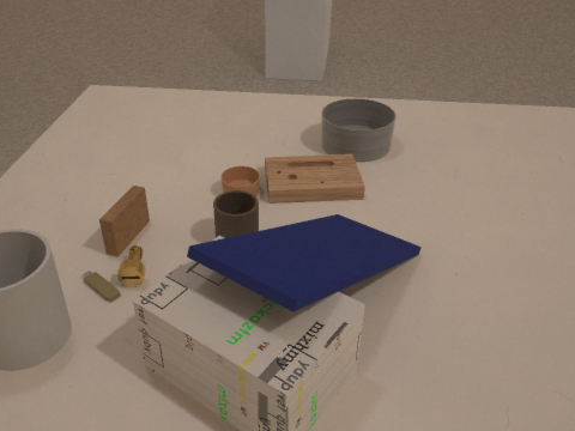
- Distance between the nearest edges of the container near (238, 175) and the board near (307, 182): 7 mm
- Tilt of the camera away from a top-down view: 54°
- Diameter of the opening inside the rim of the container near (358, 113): 80 mm
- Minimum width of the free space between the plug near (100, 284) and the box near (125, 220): 27 mm
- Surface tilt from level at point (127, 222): 90°
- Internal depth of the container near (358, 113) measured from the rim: 34 mm
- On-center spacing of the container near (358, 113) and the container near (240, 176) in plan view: 165 mm
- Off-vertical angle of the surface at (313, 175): 90°
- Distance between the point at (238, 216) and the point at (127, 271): 105 mm
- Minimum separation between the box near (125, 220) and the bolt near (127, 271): 14 mm
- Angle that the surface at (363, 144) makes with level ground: 88°
